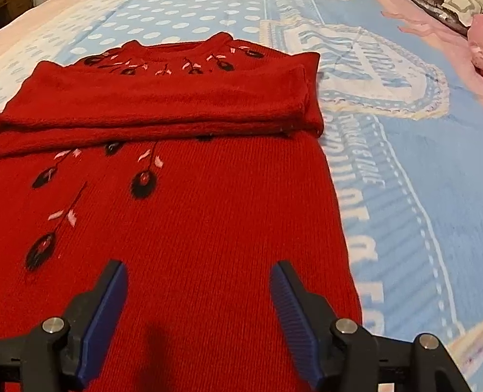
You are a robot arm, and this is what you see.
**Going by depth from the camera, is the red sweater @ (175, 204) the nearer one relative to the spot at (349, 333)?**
no

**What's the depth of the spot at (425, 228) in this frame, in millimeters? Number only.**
174

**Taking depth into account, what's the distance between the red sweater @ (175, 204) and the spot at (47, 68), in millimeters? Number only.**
304

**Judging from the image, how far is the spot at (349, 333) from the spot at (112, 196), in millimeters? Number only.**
171

